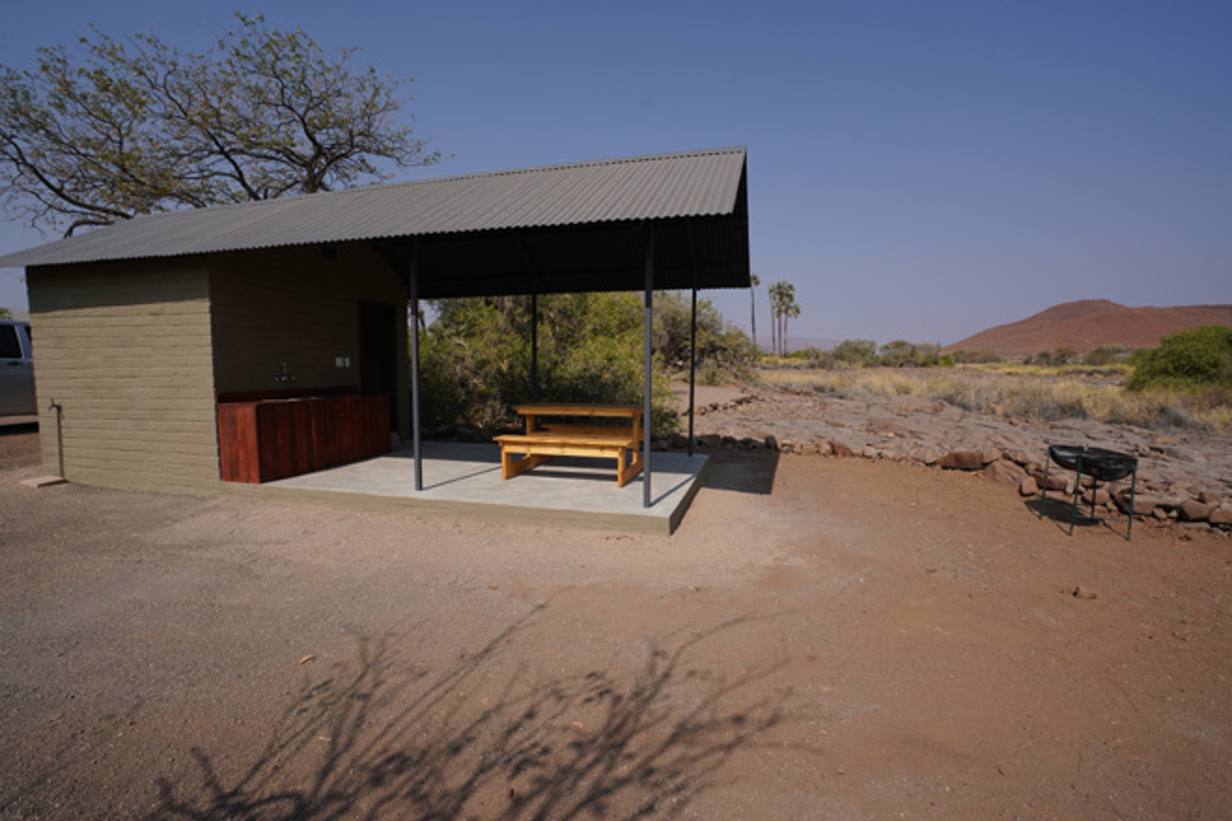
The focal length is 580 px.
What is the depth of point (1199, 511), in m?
5.70
